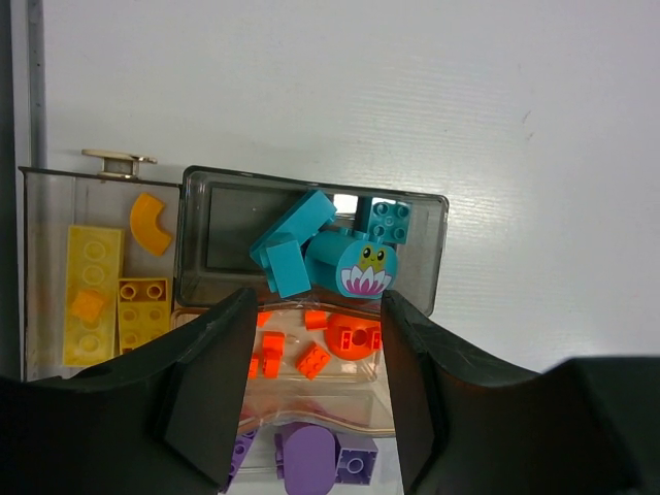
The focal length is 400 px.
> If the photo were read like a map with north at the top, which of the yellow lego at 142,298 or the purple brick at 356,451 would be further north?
The yellow lego.
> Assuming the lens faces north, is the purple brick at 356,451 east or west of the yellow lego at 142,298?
East.
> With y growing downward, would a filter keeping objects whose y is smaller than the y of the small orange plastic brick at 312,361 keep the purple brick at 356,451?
No.
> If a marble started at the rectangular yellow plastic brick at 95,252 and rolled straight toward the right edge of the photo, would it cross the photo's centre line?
Yes.
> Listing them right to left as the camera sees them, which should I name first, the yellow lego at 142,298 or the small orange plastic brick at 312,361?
The small orange plastic brick.
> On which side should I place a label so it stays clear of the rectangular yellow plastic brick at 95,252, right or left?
Right.
